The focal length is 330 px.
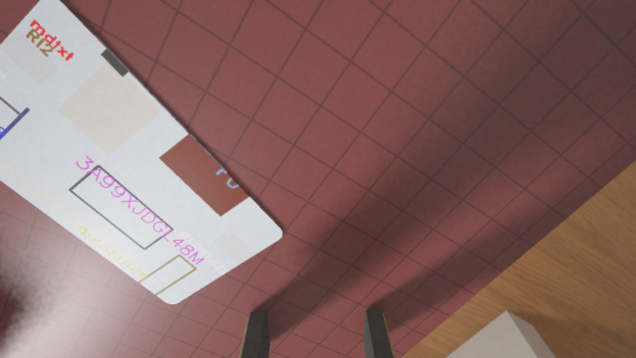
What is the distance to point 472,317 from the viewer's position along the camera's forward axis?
138.9 cm

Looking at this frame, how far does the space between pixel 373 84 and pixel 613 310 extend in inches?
74.87

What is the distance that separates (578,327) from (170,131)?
1.919m

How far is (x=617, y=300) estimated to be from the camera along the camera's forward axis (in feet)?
4.486

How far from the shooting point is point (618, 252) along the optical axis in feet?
4.085

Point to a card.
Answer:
(117, 161)

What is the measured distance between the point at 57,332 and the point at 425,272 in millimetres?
142

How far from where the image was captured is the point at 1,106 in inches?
3.37

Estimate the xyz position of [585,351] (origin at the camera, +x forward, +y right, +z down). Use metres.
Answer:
(1.517, 1.245, 0.801)

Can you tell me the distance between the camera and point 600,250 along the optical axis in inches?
48.74

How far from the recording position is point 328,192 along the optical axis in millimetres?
101

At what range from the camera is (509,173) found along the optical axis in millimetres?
100

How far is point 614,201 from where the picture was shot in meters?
1.138

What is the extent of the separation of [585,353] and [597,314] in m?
0.264

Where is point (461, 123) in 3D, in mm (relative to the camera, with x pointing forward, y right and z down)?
(92, 41, -16)
